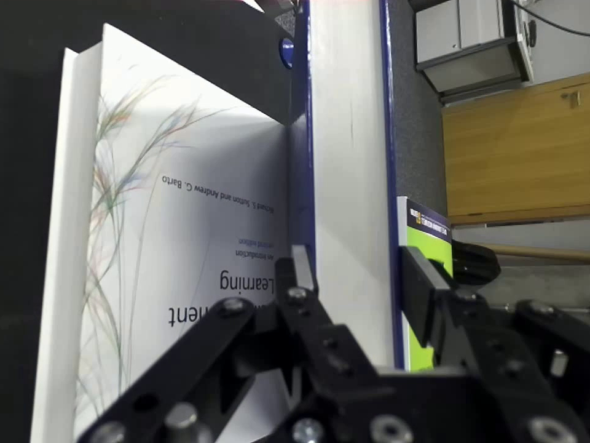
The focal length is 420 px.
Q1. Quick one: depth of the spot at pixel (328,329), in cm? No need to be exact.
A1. The depth is 10 cm.

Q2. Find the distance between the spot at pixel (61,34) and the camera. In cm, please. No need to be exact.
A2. 23 cm, roughly.

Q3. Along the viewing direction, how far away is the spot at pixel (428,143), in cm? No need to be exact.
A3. 349 cm.

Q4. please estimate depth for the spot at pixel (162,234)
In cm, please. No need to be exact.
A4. Estimated at 23 cm.

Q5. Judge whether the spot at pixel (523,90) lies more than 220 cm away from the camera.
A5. Yes

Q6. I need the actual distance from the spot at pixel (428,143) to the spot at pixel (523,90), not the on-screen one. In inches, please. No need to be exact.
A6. 37 in or so.

